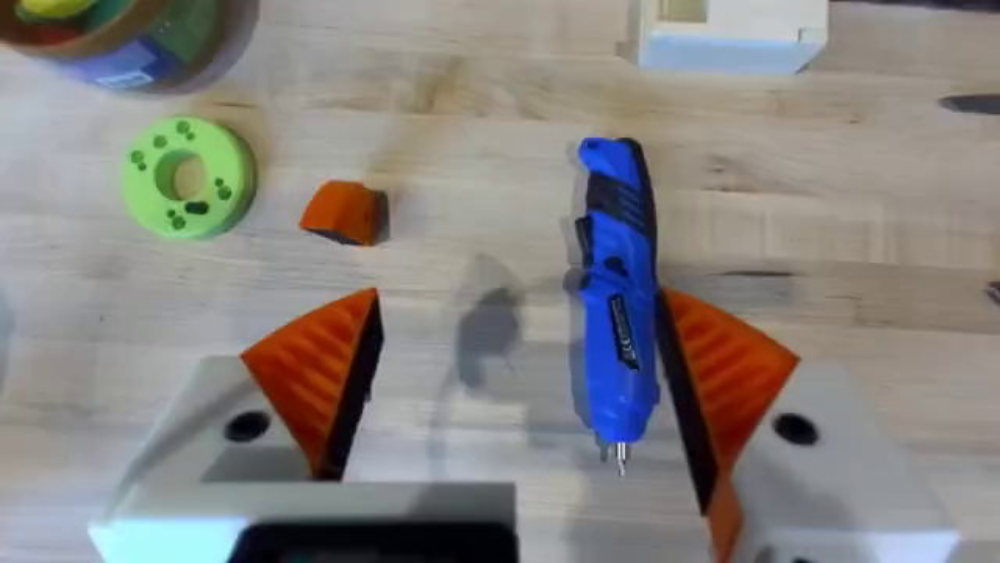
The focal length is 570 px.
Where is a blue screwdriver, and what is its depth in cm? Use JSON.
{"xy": [616, 227], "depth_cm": 37.8}
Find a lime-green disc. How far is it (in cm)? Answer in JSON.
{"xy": [199, 216], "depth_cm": 40.3}
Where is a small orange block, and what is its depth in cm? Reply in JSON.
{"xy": [346, 210], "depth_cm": 35.5}
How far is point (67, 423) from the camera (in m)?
0.417
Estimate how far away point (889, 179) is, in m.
0.413
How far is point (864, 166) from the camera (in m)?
0.414
